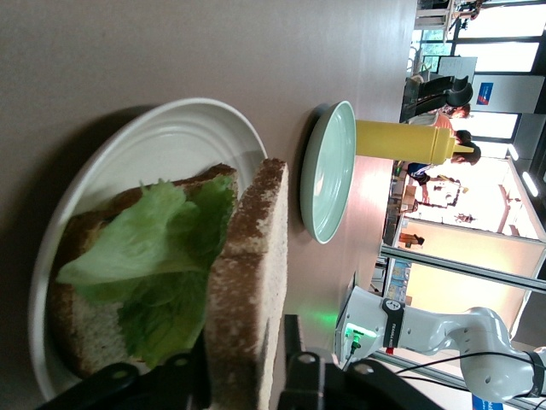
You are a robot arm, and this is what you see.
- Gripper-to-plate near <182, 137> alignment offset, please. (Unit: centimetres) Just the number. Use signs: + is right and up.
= (-4.8, 10.3)
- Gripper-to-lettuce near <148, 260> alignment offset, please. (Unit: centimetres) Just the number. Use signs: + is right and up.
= (-4.8, 3.9)
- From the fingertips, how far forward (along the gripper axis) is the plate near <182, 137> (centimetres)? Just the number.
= 5.1
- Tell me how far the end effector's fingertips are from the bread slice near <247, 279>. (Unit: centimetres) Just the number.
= 7.1
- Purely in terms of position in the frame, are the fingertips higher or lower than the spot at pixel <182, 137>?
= lower
